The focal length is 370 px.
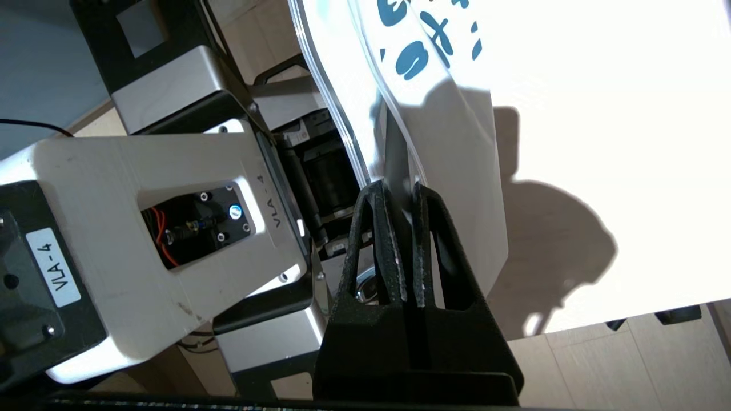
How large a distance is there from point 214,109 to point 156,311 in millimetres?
265

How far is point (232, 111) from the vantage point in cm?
42.4

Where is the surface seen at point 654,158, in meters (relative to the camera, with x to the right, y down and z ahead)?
(0.179, -0.029, 0.228)

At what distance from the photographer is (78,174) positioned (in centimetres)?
21.0

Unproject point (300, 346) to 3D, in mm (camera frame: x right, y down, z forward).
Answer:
(-78, 164, 427)

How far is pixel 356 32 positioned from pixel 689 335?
46.78 inches

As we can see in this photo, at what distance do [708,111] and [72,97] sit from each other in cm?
146.0

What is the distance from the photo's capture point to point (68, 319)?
186 millimetres

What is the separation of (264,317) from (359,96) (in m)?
0.379

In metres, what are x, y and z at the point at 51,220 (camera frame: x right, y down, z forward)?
(-0.163, 0.008, 0.188)

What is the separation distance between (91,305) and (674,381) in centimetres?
125.9

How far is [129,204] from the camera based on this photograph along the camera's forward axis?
0.773ft

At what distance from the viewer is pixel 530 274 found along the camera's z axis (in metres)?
0.261

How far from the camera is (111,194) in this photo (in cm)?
22.5

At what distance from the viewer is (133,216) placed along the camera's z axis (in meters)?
0.235

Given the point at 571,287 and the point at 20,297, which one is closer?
the point at 20,297

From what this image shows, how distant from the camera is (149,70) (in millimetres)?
419

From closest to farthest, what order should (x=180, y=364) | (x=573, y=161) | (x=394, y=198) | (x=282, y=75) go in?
(x=394, y=198) < (x=573, y=161) < (x=282, y=75) < (x=180, y=364)

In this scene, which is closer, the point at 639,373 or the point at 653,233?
the point at 653,233

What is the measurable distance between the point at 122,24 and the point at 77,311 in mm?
385

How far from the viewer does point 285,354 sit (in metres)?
0.434

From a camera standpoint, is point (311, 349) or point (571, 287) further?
point (311, 349)

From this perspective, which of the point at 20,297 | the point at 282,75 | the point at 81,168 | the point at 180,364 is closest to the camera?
the point at 20,297
